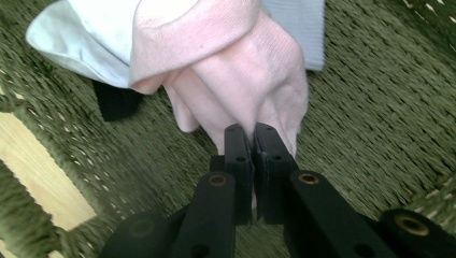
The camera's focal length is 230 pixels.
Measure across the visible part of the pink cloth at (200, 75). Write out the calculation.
Real span ≈ 9.8 cm
Endpoints: (130, 75), (304, 77)
Apparent span = sqrt((304 - 130)^2 + (77 - 75)^2) = 174 px
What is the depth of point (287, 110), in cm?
14.1
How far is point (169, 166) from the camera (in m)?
0.200
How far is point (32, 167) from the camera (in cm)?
22.0
